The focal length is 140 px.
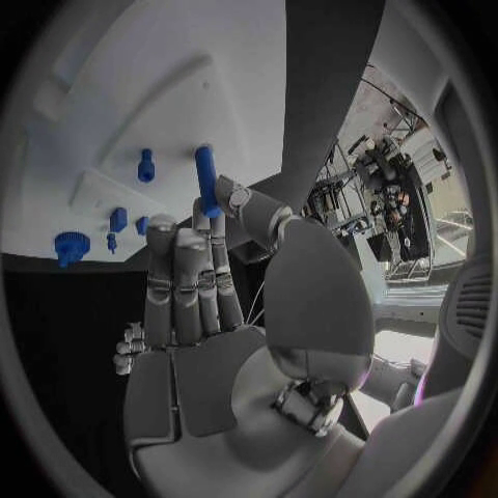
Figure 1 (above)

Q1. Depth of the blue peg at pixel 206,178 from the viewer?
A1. It's about 10.8 centimetres away.

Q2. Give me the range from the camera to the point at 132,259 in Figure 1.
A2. Around 30.0 centimetres.

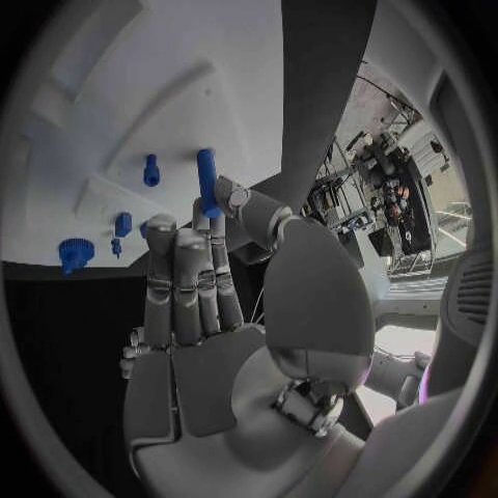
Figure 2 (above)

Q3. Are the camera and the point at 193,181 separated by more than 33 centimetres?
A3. no

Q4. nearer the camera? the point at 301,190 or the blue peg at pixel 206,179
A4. The closer one is the blue peg at pixel 206,179.

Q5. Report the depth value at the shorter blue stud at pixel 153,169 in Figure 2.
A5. Close to 8.8 centimetres.

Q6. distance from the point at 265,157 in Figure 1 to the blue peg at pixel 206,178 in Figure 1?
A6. Roughly 9.2 centimetres.

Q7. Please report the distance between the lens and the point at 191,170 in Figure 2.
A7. 13.3 centimetres from the camera.

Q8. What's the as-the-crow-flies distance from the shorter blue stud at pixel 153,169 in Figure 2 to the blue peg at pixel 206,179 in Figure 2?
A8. I get 4.5 centimetres.

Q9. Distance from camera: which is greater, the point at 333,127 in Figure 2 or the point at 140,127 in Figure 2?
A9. It's the point at 333,127 in Figure 2.

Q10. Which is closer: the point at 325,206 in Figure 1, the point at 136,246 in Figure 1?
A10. The point at 136,246 in Figure 1 is closer.

